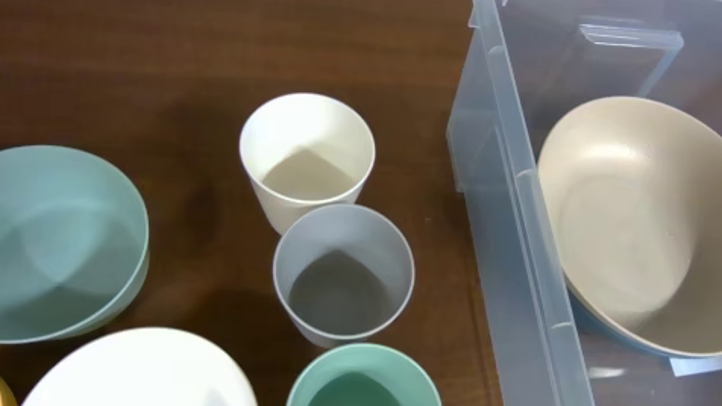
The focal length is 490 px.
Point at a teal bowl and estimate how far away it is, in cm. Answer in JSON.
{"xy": [34, 244], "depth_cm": 31.2}
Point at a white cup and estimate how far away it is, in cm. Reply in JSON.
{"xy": [308, 155], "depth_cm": 34.7}
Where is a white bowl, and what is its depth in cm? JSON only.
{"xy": [134, 374], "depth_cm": 28.3}
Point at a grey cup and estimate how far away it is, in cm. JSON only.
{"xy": [345, 276], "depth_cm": 34.5}
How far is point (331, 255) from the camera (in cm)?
32.8
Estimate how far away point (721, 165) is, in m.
0.39
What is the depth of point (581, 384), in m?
0.22
